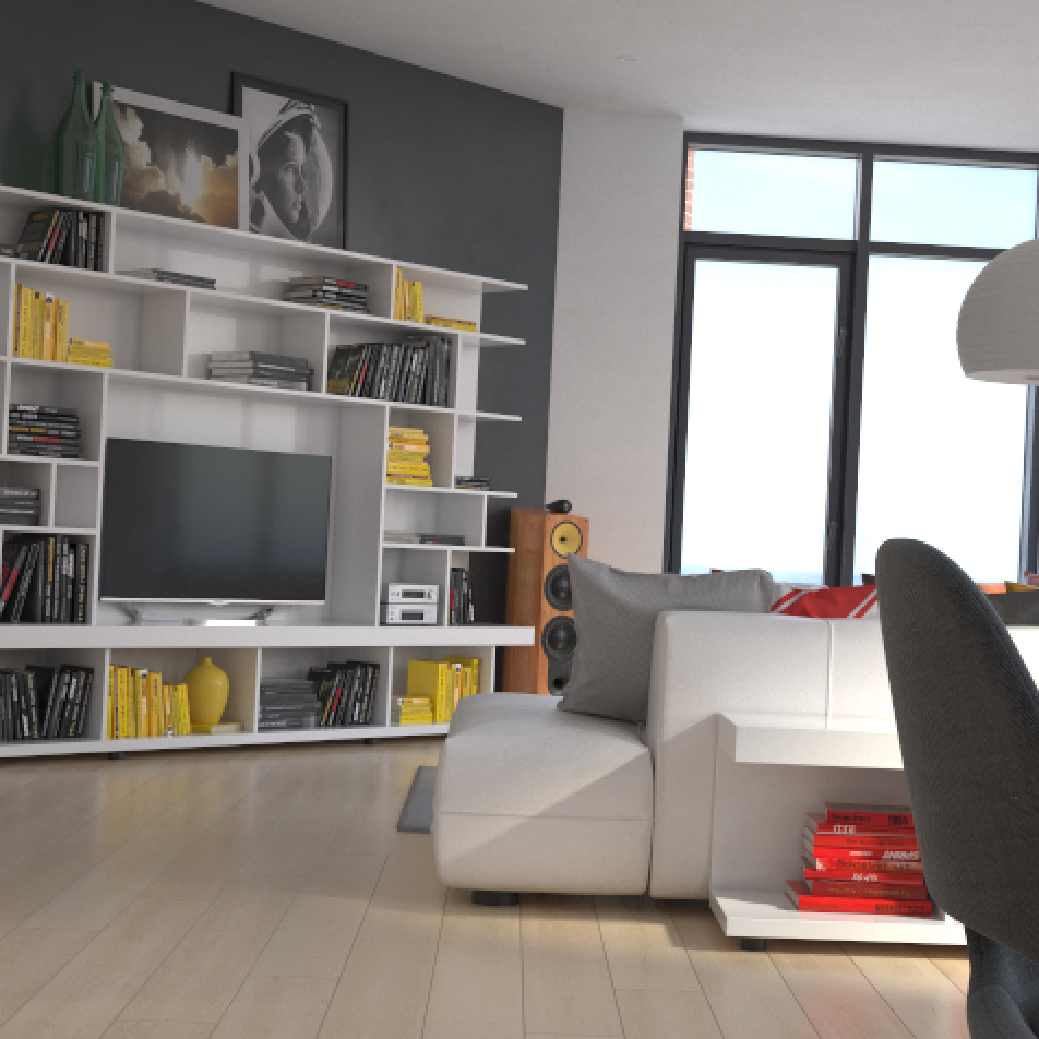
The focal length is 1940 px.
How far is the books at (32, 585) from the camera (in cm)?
716.7
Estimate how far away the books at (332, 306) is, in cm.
816.3
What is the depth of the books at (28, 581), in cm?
713.9
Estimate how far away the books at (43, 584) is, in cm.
719.3
